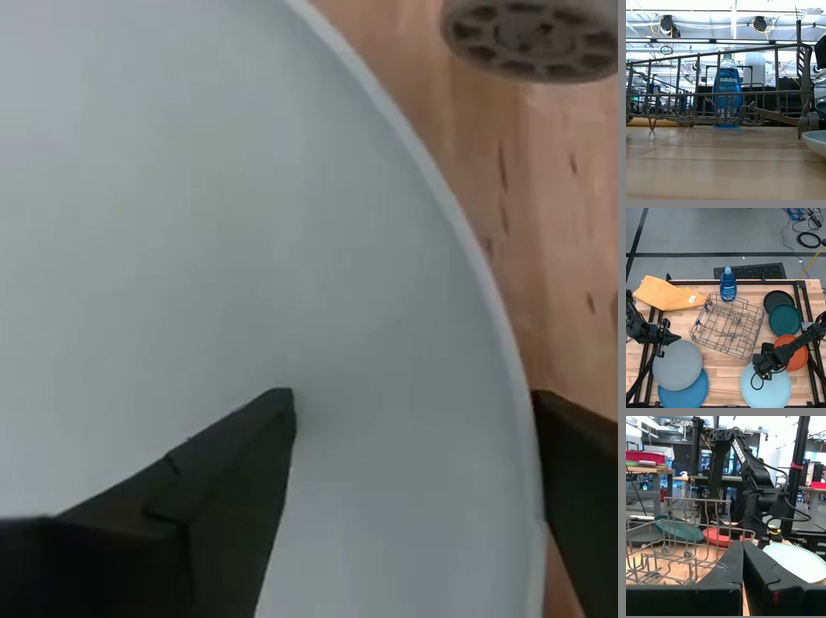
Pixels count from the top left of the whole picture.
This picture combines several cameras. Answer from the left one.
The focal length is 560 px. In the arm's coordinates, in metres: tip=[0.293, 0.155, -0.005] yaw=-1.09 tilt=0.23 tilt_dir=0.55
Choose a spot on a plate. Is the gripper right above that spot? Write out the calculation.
Plate: at (66, 225)
Going straight down, the gripper lands at: (412, 405)
Gap right in the image ~ -0.070 m
Gap up in the image ~ 0.035 m
Image right, in the arm's axes = (cos(yaw), sin(yaw)) = (cos(-1.09), sin(-1.09)) = (0.462, -0.887)
Image up, in the arm's axes = (-sin(yaw), cos(yaw)) = (0.887, 0.462)
Move = gap right * image right + gap up * image up = -0.070 * (0.462, -0.887) + 0.035 * (0.887, 0.462) = (-0.001, 0.078) m
New position = tip + move = (0.293, 0.155) + (-0.001, 0.078) = (0.292, 0.233) m
Distance to move = sqrt((-0.001)**2 + 0.078**2) = 0.078 m
Lined up (within 0.02 m)? 0.078 >= 0.02, so no
